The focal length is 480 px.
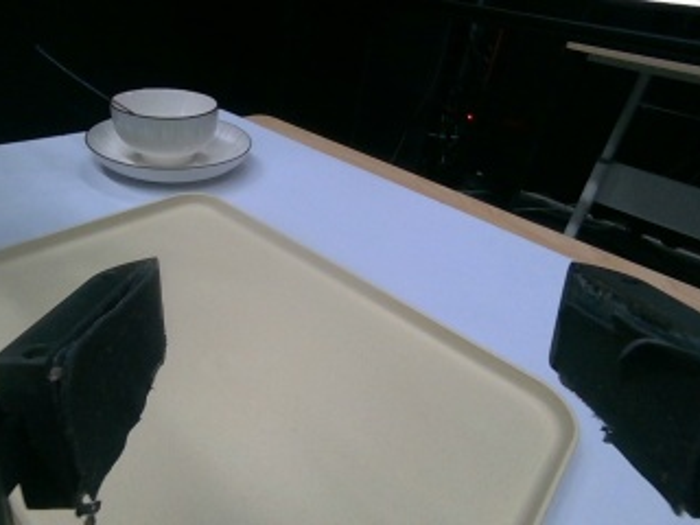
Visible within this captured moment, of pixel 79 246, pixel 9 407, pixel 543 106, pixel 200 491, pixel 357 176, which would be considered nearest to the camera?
pixel 9 407

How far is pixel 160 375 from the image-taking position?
10.88 inches

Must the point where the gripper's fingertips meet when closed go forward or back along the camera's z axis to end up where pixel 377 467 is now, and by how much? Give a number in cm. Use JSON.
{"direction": "forward", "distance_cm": 14.0}

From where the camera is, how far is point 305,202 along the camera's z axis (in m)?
0.504

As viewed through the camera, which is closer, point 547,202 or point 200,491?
point 200,491

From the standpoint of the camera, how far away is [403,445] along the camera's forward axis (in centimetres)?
26.8

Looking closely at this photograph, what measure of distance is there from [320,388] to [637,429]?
0.758 ft

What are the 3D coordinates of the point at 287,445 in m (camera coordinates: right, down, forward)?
(-0.034, 0.098, 0.253)

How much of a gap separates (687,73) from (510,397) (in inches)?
43.19

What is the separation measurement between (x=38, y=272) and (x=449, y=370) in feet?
0.995

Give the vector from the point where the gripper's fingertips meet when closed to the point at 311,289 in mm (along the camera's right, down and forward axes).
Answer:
(-30, 15, 261)

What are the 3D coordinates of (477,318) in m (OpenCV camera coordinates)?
(0.100, 0.044, 0.384)

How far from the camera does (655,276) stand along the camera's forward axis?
0.527 m

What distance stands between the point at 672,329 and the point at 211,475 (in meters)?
0.220

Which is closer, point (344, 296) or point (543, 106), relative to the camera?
point (344, 296)

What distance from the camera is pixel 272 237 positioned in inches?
16.54

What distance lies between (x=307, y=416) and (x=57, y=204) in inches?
12.55

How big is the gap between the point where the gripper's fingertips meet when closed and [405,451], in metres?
0.183

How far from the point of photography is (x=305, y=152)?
63.3 centimetres

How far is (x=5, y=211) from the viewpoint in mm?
393

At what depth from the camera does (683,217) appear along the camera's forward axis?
1606mm

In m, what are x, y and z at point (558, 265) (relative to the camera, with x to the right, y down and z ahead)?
(0.202, 0.003, 0.480)

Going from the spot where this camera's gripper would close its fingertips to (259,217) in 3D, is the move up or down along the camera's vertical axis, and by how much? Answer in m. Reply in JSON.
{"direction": "up", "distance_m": 0.050}

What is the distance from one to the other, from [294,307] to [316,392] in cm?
8.1

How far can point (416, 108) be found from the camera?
5.302ft

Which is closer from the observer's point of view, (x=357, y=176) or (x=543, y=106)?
(x=357, y=176)

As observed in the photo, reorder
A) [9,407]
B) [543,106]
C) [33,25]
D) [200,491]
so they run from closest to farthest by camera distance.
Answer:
[9,407] < [200,491] < [33,25] < [543,106]
